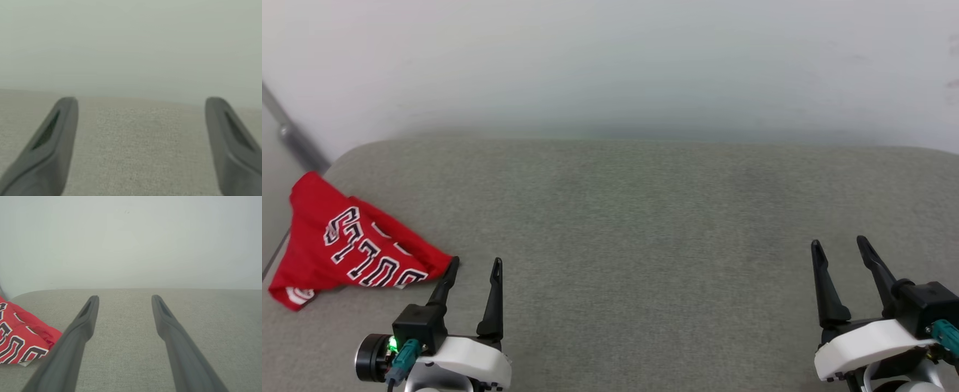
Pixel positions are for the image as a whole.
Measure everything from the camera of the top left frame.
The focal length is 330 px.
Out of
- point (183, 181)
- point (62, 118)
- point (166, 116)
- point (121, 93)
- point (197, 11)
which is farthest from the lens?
point (121, 93)

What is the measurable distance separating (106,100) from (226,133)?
0.42 m

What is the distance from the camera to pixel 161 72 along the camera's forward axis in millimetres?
660

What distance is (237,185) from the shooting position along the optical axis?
8.0cm

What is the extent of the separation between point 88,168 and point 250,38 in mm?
411

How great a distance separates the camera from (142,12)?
0.61 meters

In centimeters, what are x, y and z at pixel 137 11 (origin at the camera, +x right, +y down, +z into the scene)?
(1.2, -16.6, 60.7)

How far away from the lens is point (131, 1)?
600 mm

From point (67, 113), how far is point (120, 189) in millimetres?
234

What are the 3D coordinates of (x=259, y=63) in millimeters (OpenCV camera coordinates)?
(247, -67, 613)

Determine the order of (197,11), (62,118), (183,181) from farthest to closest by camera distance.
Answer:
(197,11), (183,181), (62,118)

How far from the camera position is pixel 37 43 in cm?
67.9

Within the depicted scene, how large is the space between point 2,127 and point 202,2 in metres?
0.40

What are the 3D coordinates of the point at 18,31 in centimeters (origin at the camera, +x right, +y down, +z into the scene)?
(-23.5, -14.1, 67.4)

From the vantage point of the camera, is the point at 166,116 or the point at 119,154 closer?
the point at 119,154

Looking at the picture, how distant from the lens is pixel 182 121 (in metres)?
0.42

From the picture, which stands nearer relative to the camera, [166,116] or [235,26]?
[166,116]

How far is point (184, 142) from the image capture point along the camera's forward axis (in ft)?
1.25

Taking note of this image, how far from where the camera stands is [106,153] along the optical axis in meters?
0.36

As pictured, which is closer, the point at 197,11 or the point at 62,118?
the point at 62,118

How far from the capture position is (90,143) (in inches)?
14.90

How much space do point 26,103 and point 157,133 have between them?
0.680 ft

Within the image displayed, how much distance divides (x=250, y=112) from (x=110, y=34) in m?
0.32
